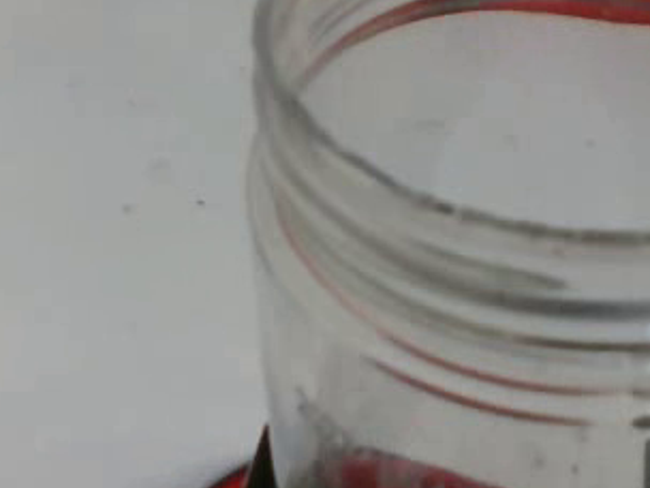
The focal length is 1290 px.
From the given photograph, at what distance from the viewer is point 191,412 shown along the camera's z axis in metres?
0.522

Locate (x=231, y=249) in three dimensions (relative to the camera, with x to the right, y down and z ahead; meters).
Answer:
(-0.044, 0.003, 0.604)

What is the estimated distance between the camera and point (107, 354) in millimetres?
544

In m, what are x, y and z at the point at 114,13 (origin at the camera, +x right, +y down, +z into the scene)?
(-0.125, -0.136, 0.760)

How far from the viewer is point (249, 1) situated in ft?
2.571

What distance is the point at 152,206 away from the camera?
62.3cm

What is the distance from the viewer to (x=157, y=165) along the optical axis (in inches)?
25.55

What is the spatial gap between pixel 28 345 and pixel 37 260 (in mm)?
56

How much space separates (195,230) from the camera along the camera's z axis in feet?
2.012

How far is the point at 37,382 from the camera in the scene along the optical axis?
0.528 m

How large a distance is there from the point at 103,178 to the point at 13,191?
0.045m

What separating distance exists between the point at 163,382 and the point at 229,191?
13.5 centimetres

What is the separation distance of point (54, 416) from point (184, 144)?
0.197 metres

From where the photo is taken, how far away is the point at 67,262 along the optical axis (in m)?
0.587

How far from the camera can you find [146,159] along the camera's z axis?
65.3 cm

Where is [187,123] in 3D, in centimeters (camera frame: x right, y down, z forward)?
(-7.3, -6.4, 68.0)

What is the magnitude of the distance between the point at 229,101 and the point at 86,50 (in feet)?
0.308

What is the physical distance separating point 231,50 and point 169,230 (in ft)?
0.546
